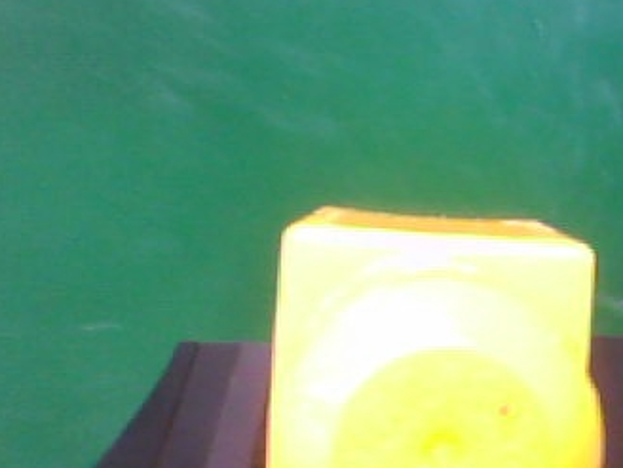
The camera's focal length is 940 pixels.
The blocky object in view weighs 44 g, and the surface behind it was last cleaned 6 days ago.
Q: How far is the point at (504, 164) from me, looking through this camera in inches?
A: approx. 6.3 in
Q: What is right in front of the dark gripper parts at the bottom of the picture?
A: A bright yellow block-like object
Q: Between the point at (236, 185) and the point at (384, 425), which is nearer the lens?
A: the point at (384, 425)
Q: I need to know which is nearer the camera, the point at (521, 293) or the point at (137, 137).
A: the point at (521, 293)
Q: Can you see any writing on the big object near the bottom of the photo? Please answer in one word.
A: No
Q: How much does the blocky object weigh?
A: The blocky object weighs 44 g.
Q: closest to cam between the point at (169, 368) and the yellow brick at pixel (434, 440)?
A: the yellow brick at pixel (434, 440)
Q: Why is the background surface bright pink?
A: The background surface isn't pink; it is green.
